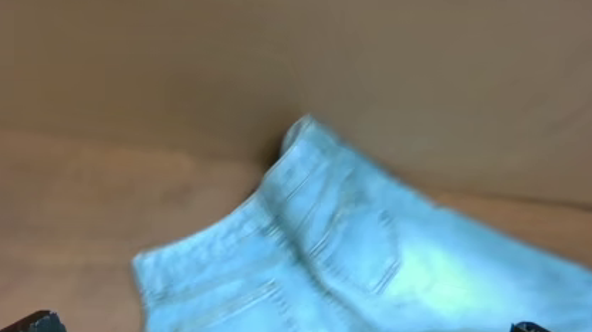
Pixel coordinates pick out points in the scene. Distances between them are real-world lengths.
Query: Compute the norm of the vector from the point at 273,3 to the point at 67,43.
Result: around 21.0 cm
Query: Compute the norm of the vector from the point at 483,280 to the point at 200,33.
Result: around 48.9 cm
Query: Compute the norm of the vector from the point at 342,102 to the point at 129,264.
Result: around 31.1 cm
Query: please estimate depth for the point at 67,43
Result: around 44.2 cm
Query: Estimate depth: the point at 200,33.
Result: around 42.2 cm
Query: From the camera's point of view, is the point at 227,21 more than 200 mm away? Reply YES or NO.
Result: YES
